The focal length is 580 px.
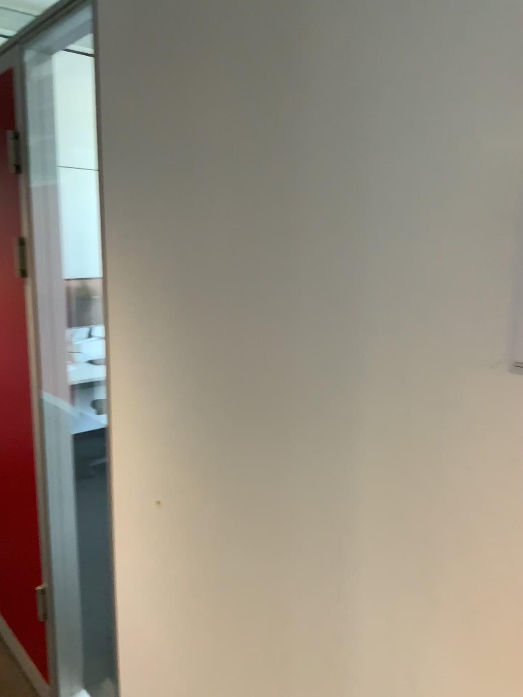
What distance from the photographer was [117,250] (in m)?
1.30

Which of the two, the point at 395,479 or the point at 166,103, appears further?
the point at 166,103

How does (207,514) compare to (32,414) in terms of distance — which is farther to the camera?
(32,414)

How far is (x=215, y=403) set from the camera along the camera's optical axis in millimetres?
1073

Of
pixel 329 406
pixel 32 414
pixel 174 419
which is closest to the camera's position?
pixel 329 406

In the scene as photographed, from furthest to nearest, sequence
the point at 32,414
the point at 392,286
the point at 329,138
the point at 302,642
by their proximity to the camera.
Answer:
the point at 32,414 → the point at 302,642 → the point at 329,138 → the point at 392,286

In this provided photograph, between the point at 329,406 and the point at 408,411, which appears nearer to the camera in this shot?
the point at 408,411

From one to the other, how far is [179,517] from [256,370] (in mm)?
437

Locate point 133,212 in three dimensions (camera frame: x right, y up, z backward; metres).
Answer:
(-0.27, 0.27, -1.23)

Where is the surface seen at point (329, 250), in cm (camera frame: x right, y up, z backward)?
(10, 13, -82)

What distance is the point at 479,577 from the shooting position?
69 centimetres

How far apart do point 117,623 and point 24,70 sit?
1.59m

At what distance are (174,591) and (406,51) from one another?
113cm

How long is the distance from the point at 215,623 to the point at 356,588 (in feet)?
1.46

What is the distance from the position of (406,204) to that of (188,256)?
49 cm

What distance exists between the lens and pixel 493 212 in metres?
0.63

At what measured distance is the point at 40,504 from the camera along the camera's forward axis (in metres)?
1.96

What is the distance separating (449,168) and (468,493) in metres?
0.38

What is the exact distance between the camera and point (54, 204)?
174 cm

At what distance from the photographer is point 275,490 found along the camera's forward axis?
96 centimetres

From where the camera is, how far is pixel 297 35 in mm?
830

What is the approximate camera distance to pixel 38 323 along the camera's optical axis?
1.82 m

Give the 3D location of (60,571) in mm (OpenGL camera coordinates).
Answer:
(-652, -751, -1892)
